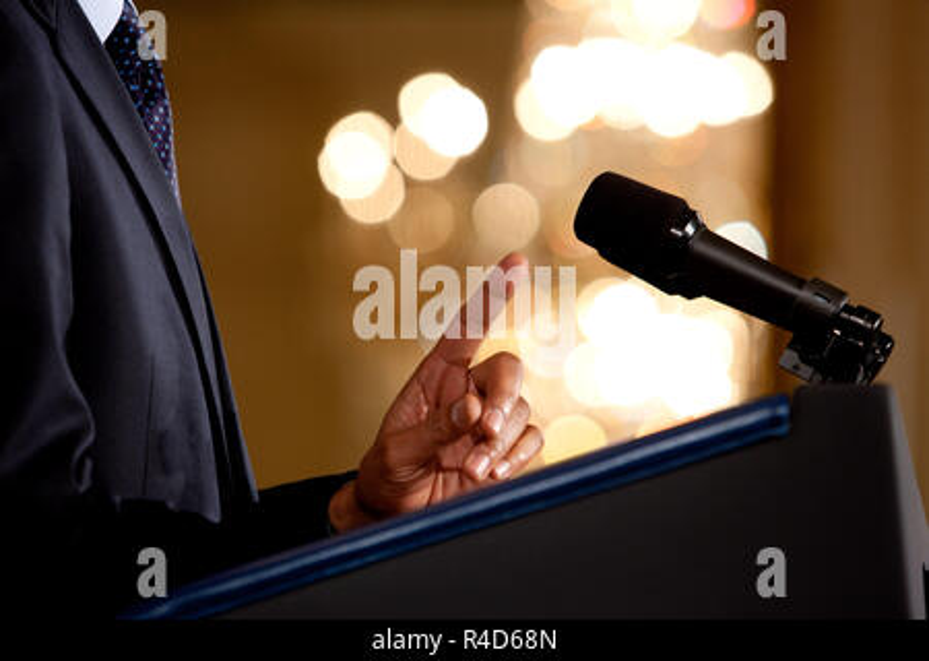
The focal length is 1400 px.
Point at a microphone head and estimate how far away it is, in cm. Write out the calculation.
Location: (638, 230)
Endpoints: (585, 193), (688, 286)
Size in the image = √((688 − 585)² + (286 − 193)²) = 139 px
Physical size ≈ 8.5 cm
Distance = focal length × physical size ÷ size in the image = 1400 × 8.5 ÷ 139 = 85.6 cm
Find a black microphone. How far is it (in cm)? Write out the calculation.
Location: (731, 279)
Endpoints: (587, 197), (884, 362)
Size in the image = √((884 − 587)² + (362 − 197)²) = 340 px
Physical size ≈ 19.8 cm
Distance = focal length × physical size ÷ size in the image = 1400 × 19.8 ÷ 340 = 81.5 cm
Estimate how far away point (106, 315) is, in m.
0.915
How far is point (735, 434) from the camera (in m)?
0.623
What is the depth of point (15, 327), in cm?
81.2
